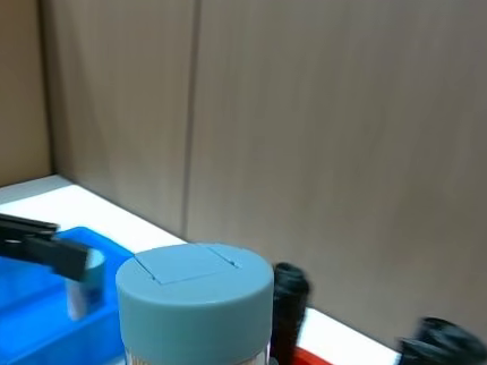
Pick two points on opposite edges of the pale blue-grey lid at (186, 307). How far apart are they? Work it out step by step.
Real size: about 4.2 cm
Edge pixels: (119, 307), (272, 307)
Size in the image = 272 - 119 = 153 px
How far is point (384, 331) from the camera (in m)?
0.53
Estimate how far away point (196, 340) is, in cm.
11.2
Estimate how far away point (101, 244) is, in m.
0.58
